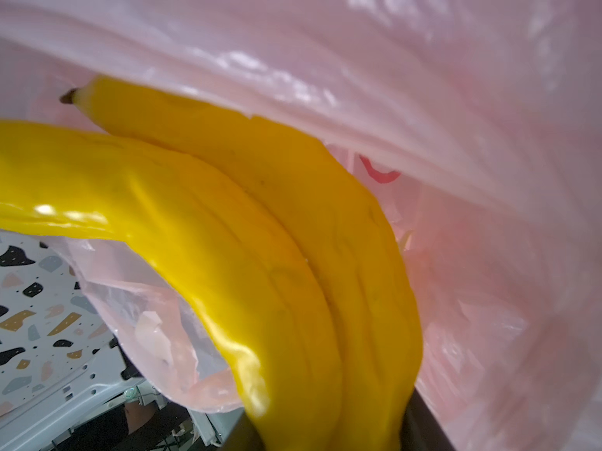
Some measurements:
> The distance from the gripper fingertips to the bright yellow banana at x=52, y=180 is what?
~96 mm
